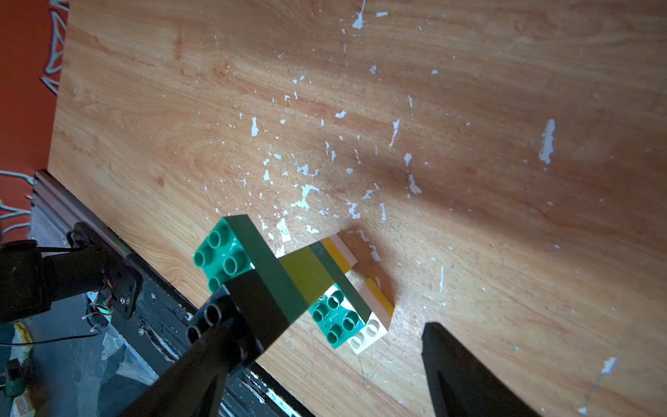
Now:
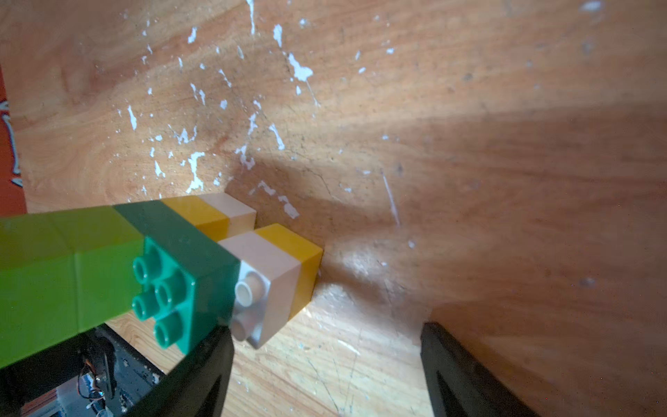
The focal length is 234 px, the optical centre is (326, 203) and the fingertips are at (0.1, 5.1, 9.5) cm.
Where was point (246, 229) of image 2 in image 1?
[351, 264]
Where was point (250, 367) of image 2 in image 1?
[302, 334]
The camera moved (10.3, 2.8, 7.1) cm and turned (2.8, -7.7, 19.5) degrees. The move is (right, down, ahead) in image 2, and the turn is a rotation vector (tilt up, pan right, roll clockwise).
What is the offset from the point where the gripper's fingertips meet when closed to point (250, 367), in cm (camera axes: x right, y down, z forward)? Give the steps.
Same point in image 1: (302, 334)
Lens distortion: small
Without the rotation = (302, 334) rotated by (-2.8, 7.7, -19.5) degrees = (381, 346)
Parallax in x = 381 - 250 = 131 px
Pixels from centre = 381 - 326 = 55 px
Depth = (focal length × move right - pixels from centre × move ahead) / parallax = (234 × 10.3 - 55 × 7.1) / 131 = (2410.2 - 390.5) / 131 = 2019.7 / 131 = 15.4 cm
Right of the camera ≈ -5.0 cm
Down from the camera ≈ 10.1 cm
Offset = (right, down, depth) - fingertips = (-5.0, 10.1, 15.4) - (0.1, 5.1, 9.5) = (-5.1, 5.0, 5.9) cm
Between the fingers? no
